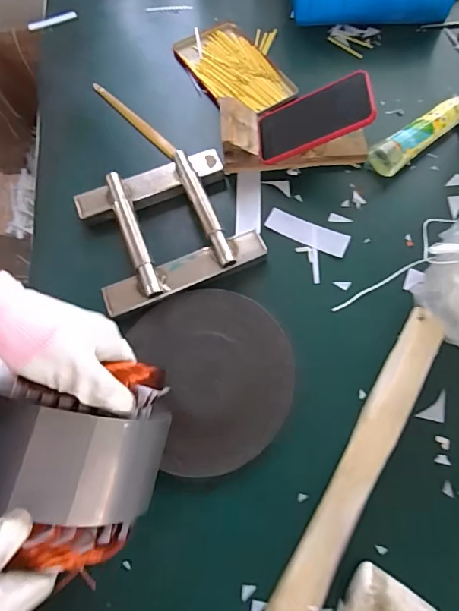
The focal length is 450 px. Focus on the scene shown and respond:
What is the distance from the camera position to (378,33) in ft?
2.248

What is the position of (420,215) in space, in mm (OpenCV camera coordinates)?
(258, -124, 572)

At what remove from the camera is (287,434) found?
1.664 feet

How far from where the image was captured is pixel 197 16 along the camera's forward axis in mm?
714

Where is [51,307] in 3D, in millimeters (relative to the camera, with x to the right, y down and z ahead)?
(-127, -4, 346)

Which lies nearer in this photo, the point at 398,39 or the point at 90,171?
the point at 90,171

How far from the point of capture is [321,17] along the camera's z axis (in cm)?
68.8

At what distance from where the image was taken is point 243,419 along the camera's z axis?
0.499 m

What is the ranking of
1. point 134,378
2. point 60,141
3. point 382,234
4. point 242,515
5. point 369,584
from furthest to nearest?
point 60,141 > point 382,234 > point 242,515 > point 369,584 > point 134,378

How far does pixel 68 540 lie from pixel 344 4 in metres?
0.781

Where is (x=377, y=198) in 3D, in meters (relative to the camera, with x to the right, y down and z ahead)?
(0.205, -0.151, 0.589)

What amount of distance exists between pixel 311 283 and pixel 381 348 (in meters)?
0.113

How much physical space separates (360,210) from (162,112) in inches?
12.84

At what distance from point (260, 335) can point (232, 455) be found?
0.414 feet

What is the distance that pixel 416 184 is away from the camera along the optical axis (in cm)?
59.4

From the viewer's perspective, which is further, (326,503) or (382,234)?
(382,234)

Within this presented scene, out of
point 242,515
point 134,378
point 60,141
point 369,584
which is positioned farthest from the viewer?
point 60,141

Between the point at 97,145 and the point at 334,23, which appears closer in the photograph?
the point at 97,145

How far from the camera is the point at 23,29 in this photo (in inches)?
43.31

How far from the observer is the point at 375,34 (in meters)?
0.683

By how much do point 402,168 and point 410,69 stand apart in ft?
0.702

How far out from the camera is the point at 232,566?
0.476 m

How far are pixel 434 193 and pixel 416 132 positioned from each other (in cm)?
8.9
